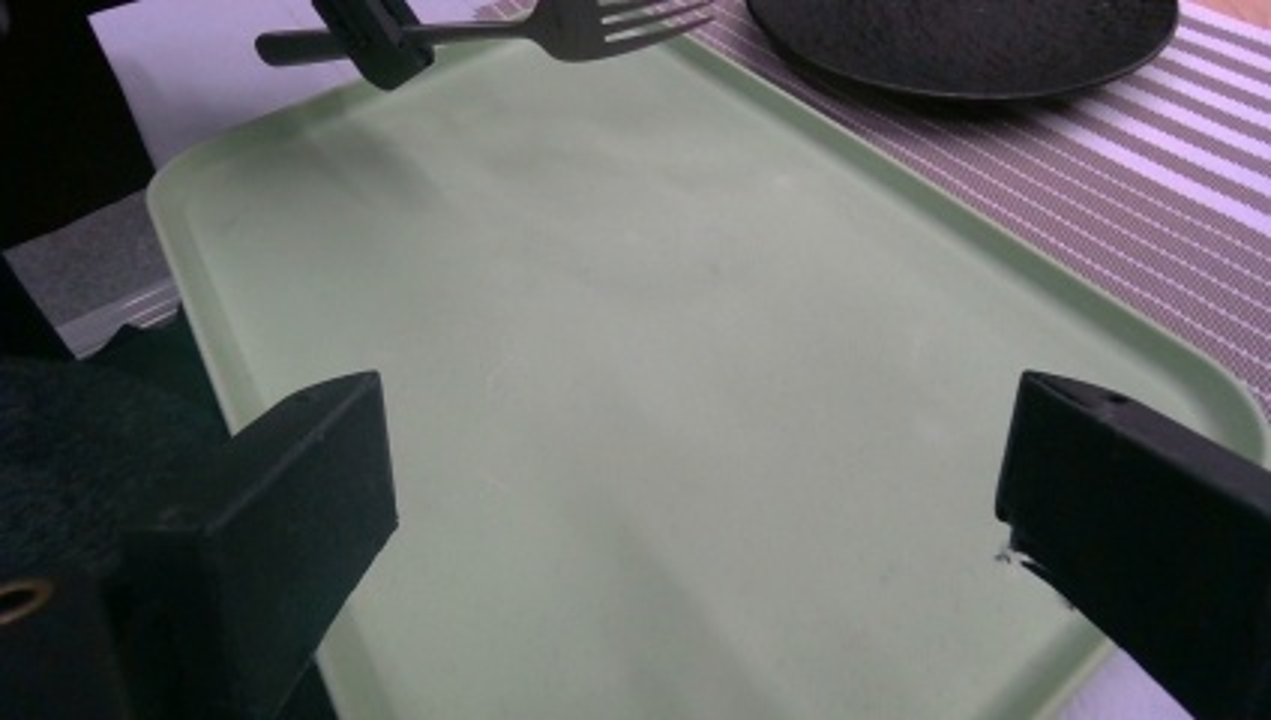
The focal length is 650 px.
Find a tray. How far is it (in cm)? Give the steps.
Pixel: (699, 334)
Opposite edges: (214, 381), (1230, 381)
Apparent size = 1230 - 214 = 1016 px
Real size ≈ 33.4 cm
Depth = focal length × real size / apparent size = 650 × 33.4 / 1016 = 21.4 cm
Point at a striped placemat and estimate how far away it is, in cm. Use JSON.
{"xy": [1119, 172], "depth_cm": 27.7}
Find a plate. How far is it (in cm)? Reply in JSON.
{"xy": [927, 49], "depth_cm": 32.8}
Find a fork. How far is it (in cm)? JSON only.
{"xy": [586, 31], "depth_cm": 26.1}
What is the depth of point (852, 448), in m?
0.207
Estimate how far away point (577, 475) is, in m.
0.208
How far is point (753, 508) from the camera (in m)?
0.197
